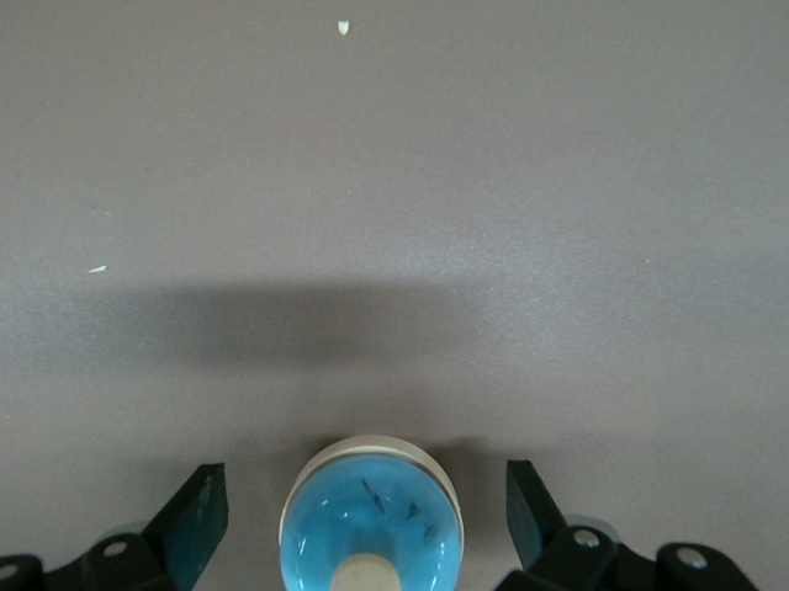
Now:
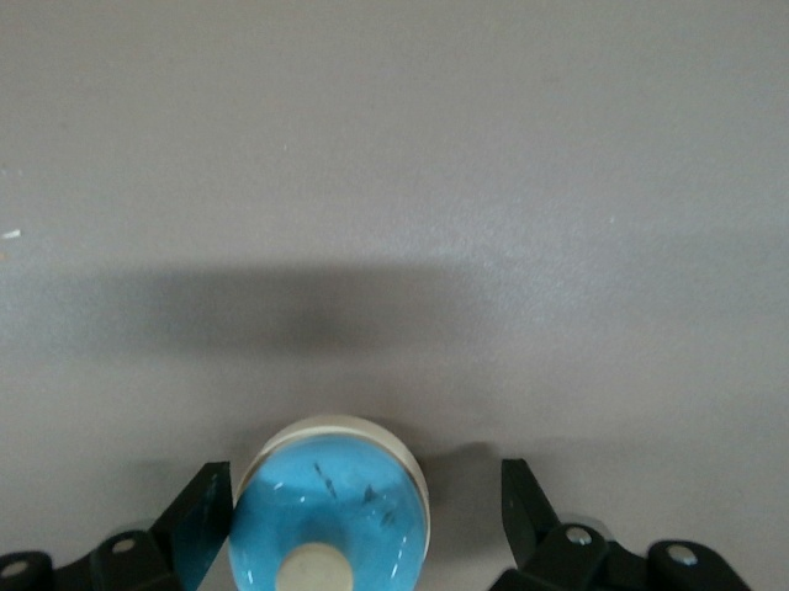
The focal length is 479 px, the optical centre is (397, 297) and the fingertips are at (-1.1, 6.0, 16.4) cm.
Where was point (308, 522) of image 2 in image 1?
[357, 534]
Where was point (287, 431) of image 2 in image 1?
[331, 450]
